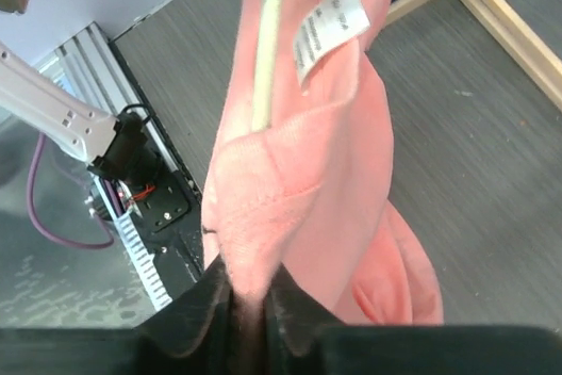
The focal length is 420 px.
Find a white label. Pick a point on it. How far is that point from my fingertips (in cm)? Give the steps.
Where the fingertips would meet: at (246, 259), depth ≈ 14.9 cm
White label: at (337, 20), depth ≈ 14.5 cm
Ahead = object depth − fingertip depth = 14.5 − 14.9 = -0.4 cm
Right of the fingertips ≈ 3.2 cm
Down from the fingertips ≈ -8.4 cm
Straight-line distance = √(ahead² + right² + down²) = √((-0.4)² + 3.2² + (-8.4)²) = 9.0 cm
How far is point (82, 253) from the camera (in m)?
0.638
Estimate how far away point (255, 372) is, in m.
0.099
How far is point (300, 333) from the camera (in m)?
0.076
